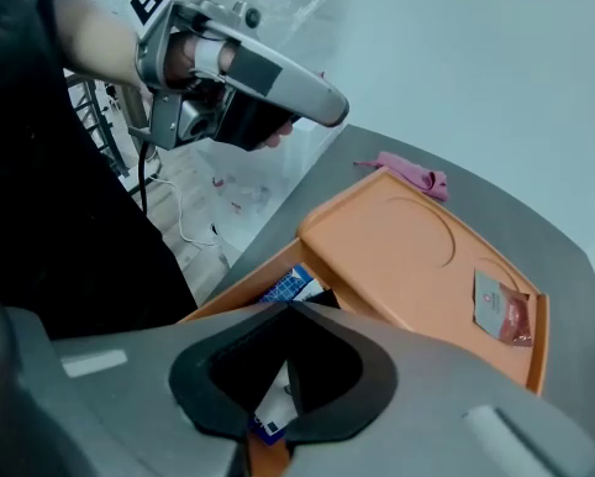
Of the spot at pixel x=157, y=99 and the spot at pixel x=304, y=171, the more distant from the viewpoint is the spot at pixel x=304, y=171.
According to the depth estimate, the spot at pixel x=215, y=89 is 122 mm from the camera.
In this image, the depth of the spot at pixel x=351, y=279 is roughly 125 mm.
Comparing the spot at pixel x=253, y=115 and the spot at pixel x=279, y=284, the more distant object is the spot at pixel x=279, y=284.
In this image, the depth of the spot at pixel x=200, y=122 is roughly 126 mm.
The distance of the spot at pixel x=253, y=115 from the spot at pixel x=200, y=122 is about 45 mm.
